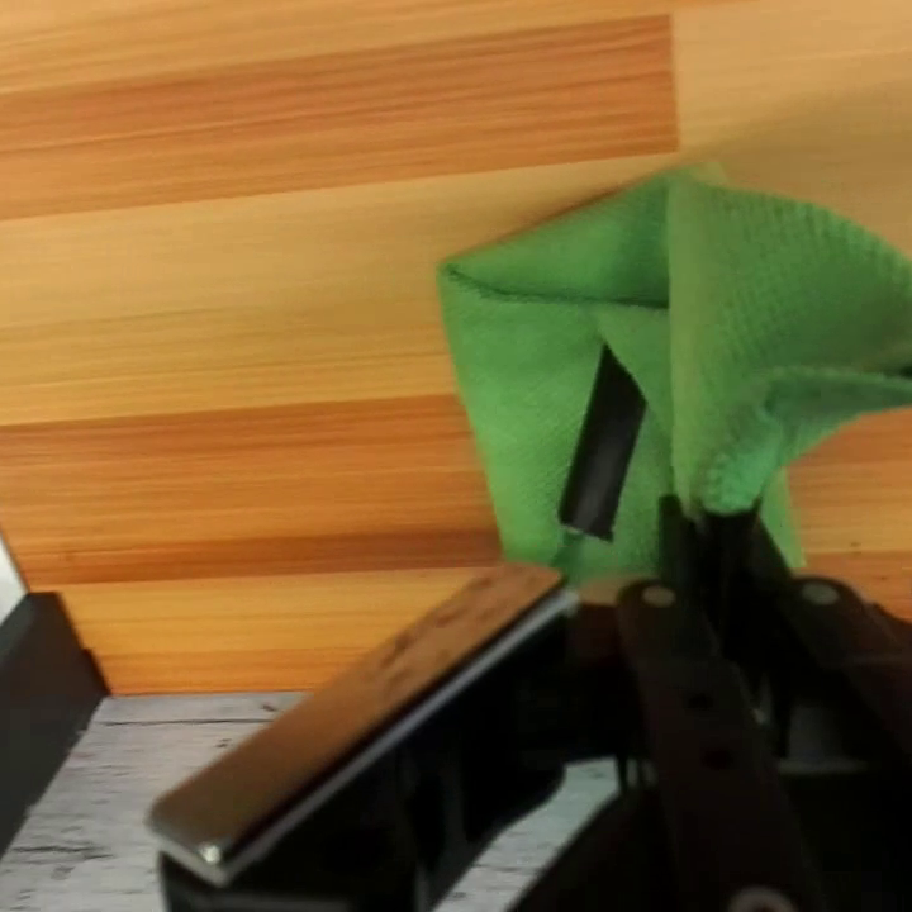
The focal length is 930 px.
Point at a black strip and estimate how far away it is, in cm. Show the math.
Pixel: (608, 445)
Edges: (581, 535), (625, 369)
Size in pixels = √((625 - 581)² + (535 - 369)²) = 172 px
True size ≈ 4.6 cm
Depth = focal length × true size / size in pixels = 930 × 4.6 / 172 = 24.9 cm
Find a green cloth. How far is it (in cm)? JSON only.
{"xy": [723, 329], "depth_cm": 15.8}
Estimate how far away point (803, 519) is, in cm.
27.0
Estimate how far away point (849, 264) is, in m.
0.153
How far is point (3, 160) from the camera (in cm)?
24.7
